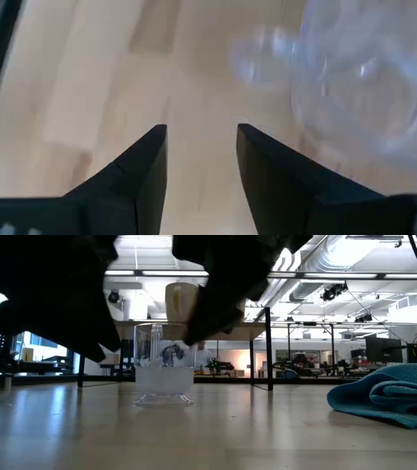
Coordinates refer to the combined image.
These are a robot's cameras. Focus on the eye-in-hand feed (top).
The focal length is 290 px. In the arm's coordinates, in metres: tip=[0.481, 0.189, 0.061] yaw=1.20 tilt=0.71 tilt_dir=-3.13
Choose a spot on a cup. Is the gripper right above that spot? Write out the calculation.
Cup: at (362, 81)
Where the gripper would land: (229, 148)
Error right in the picture ≈ 0.071 m
Error up in the picture ≈ 0.033 m
Picture right, in the arm's axes = (cos(yaw), sin(yaw)) = (cos(1.20), sin(1.20)) = (0.362, 0.932)
Picture up, in the arm's axes = (-sin(yaw), cos(yaw)) = (-0.932, 0.362)
Move = error right × picture right + error up × picture up = 0.071 × (0.362, 0.932) + 0.033 × (-0.932, 0.362) = (-0.005, 0.078) m
Target = tip + move = (0.481, 0.189) + (-0.005, 0.078) = (0.476, 0.267) m
Distance to move = √((-0.005)² + 0.078²) = 0.078 m
Lined up (within 0.02 m)? 0.078 ≥ 0.02, so no
